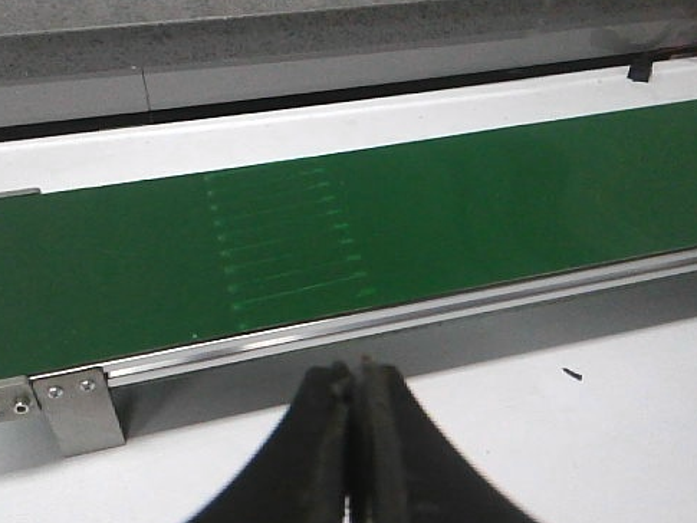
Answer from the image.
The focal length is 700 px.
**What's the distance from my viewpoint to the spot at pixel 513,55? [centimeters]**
70.0 centimeters

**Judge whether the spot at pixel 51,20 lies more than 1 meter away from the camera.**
nope

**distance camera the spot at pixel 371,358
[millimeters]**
425 millimeters

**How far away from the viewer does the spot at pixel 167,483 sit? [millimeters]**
388 millimeters

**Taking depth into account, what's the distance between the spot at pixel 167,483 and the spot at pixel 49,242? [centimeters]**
15.9 centimeters

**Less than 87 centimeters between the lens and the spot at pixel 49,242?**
yep

